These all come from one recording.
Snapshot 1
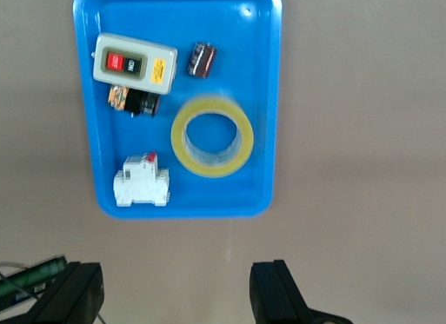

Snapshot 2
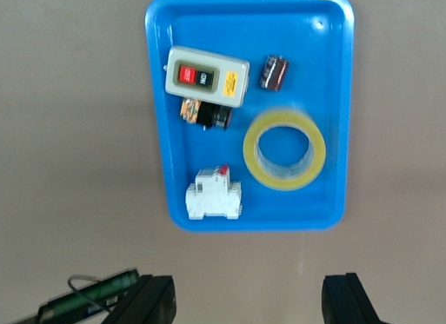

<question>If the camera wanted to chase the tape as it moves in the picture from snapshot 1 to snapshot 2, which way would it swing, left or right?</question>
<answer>Right</answer>
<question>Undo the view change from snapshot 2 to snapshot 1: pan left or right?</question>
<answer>Left</answer>
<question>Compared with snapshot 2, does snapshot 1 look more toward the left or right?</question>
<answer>Right</answer>
